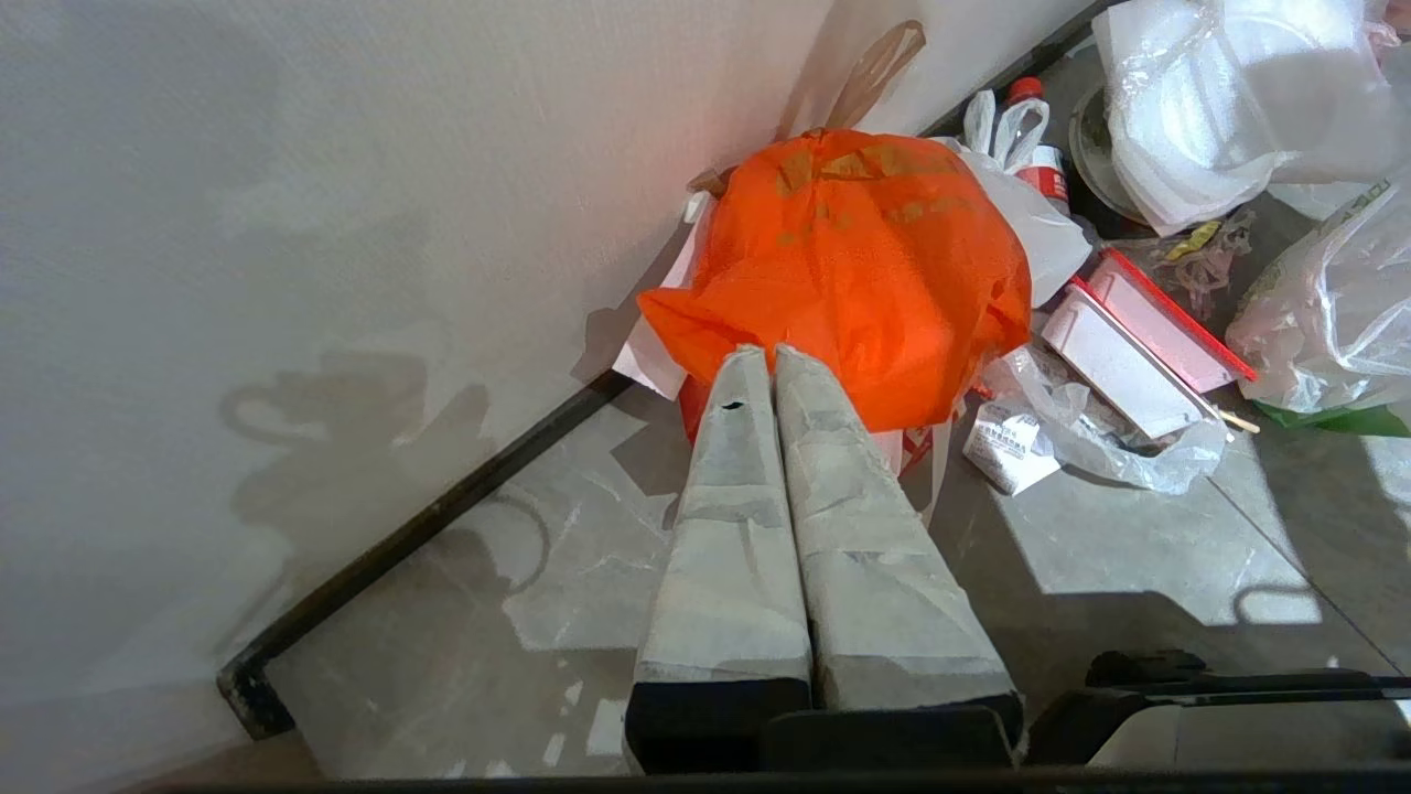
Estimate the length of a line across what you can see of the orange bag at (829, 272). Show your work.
Real span ≈ 19.5 cm
Edges: (731, 175), (957, 398)
Span in pixels = sqrt((957 - 731)^2 + (398 - 175)^2) = 317 px
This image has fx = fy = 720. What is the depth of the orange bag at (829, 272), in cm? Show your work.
Depth = focal length * real span / span in pixels = 720 * 19.5 / 317 = 44.3 cm
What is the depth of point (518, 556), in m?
0.68
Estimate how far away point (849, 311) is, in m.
0.40
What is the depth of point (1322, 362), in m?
0.59
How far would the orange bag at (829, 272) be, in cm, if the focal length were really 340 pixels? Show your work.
Depth = focal length * real span / span in pixels = 340 * 19.5 / 317 = 20.9 cm
